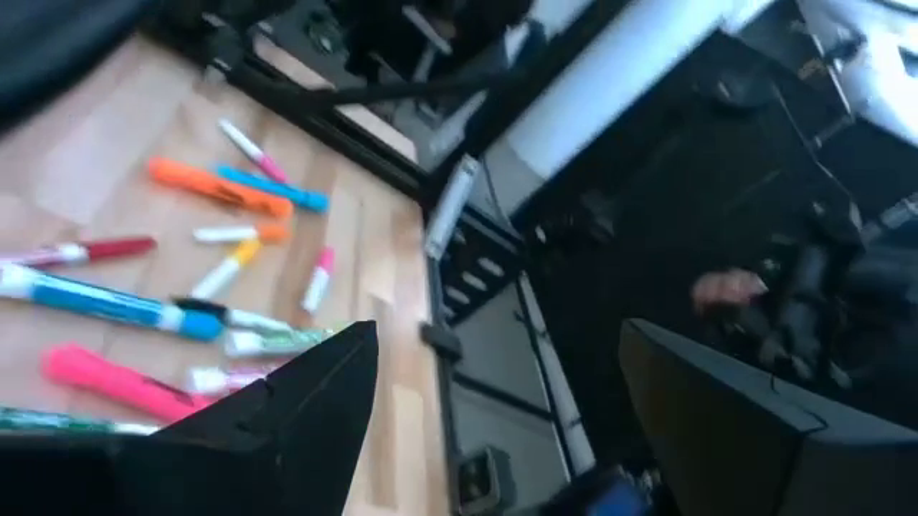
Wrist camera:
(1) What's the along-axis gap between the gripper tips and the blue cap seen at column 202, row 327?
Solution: Around 187 millimetres.
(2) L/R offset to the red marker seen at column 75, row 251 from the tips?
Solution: Left 258 millimetres.
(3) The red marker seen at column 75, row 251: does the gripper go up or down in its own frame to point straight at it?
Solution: Down.
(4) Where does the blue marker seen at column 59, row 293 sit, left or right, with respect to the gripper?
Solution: Left.
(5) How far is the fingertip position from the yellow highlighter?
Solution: Around 319 millimetres.
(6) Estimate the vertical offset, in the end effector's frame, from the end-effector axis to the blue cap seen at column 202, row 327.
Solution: Down 96 millimetres.
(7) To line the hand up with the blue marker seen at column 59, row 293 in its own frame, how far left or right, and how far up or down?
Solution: Left 245 millimetres and down 53 millimetres.
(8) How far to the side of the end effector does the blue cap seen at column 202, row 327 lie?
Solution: Left 190 millimetres.
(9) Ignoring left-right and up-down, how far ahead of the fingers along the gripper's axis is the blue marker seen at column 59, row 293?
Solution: Around 148 millimetres.
